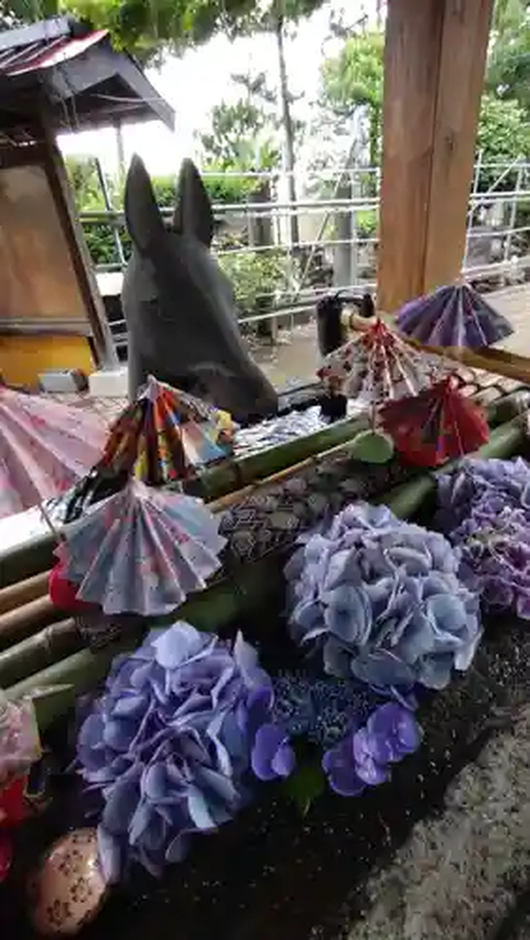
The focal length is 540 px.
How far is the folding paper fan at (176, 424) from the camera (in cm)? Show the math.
Edges: (123, 409), (225, 457)
Physical size ~ 11.9 cm
Apparent size = sqrt((225 - 123)**2 + (457 - 409)**2) = 113 px
Distance = focal length * physical size / apparent size = 540 * 11.9 / 113 = 56.9 cm
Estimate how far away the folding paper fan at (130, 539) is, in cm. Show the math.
Edges: (58, 548), (224, 548)
Physical size ~ 15.2 cm
Apparent size = 224 - 58 = 166 px
Distance = focal length * physical size / apparent size = 540 * 15.2 / 166 = 49.4 cm
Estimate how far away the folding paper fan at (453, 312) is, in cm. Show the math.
Edges: (393, 322), (510, 322)
Physical size ~ 15.8 cm
Apparent size = 510 - 393 = 117 px
Distance = focal length * physical size / apparent size = 540 * 15.8 / 117 = 72.9 cm
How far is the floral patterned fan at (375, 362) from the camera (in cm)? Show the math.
Edges: (317, 374), (449, 369)
Physical size ~ 16.8 cm
Apparent size = sqrt((449 - 317)**2 + (374 - 369)**2) = 132 px
Distance = focal length * physical size / apparent size = 540 * 16.8 / 132 = 68.7 cm
